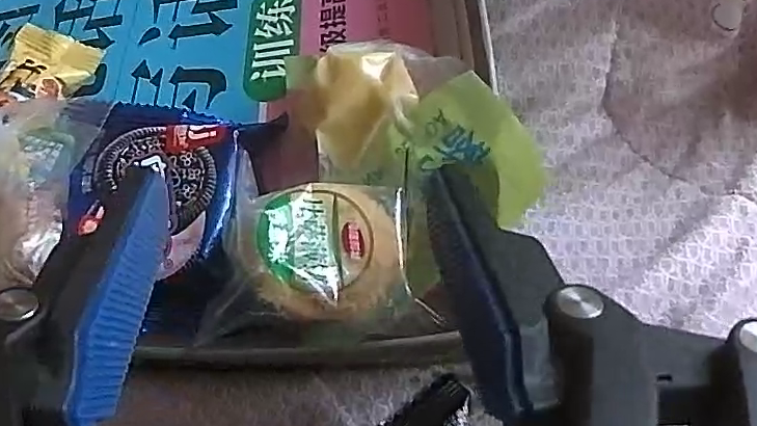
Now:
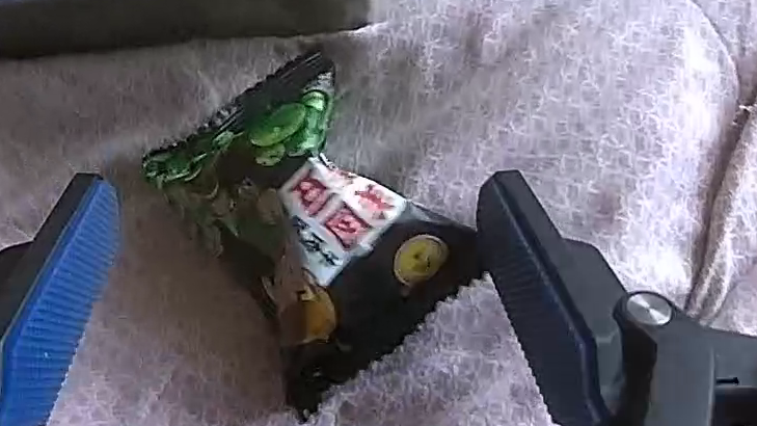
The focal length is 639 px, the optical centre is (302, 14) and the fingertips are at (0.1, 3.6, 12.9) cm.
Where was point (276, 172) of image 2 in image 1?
out of view
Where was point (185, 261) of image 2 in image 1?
out of view
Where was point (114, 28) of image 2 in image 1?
[246, 363]
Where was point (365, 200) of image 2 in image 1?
out of view
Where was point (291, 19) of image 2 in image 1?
[427, 359]
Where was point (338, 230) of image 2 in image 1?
out of view
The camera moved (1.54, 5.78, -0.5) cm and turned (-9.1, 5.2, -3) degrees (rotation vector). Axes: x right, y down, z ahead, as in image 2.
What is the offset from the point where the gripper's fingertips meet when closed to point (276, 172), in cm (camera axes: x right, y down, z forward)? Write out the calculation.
Match in image 1: out of view, so can't triangulate
Depth ≈ 12.0 cm
Right of the camera = (x − centre x) × depth / focal length = (276 − 302) × 12.0 / 639 = -0.5 cm
Down from the camera = (y − centre y) × depth / focal length = (172 − 14) × 12.0 / 639 = 3.0 cm
Offset = (right, down, depth) − fingertips = (-0.5, 3.0, 12.0) − (0.1, 3.6, 12.9) = (-0.6, -0.6, -0.9) cm
Would the fingertips close on that exact spot? yes
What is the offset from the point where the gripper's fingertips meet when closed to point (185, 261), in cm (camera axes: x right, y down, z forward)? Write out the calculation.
Match in image 1: out of view, so can't triangulate
Depth ≈ 14.0 cm
Right of the camera ≈ -2.7 cm
Down from the camera ≈ 5.8 cm
Offset = (right, down, depth) − fingertips = (-2.7, 5.8, 14.0) − (0.1, 3.6, 12.9) = (-2.8, 2.2, 1.1) cm
Would the fingertips close on that exact spot? no
